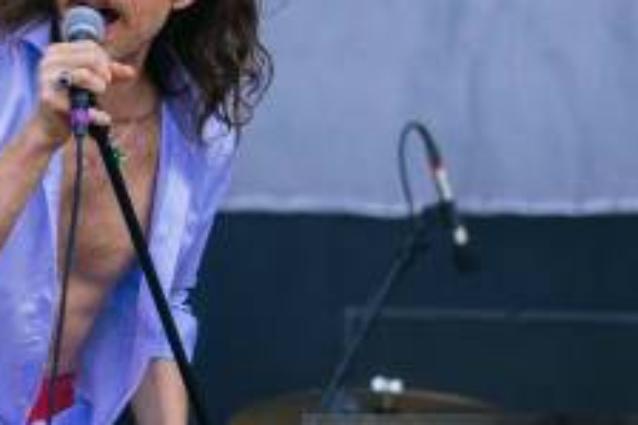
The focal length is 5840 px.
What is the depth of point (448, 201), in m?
11.764
